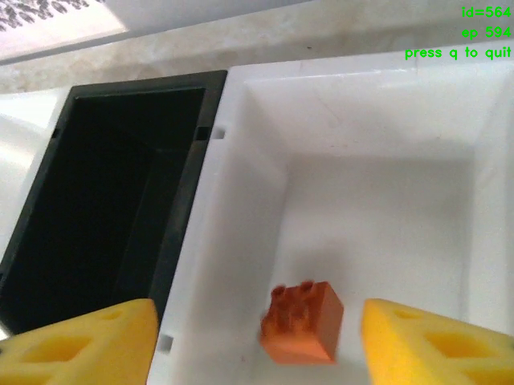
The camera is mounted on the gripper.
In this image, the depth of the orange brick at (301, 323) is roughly 5.3 inches.
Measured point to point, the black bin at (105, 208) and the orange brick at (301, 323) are 6.3 inches apart.
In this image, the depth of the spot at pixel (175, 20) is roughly 12.3 inches.
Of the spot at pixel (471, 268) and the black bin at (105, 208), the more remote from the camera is the black bin at (105, 208).
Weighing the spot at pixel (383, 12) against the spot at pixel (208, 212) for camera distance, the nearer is the spot at pixel (208, 212).
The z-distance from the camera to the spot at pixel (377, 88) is 5.3 inches.
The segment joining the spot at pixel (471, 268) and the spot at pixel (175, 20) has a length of 12.7 inches.
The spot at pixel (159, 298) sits 5.1 inches from the camera.
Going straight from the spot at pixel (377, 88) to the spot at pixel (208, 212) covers 3.5 inches.
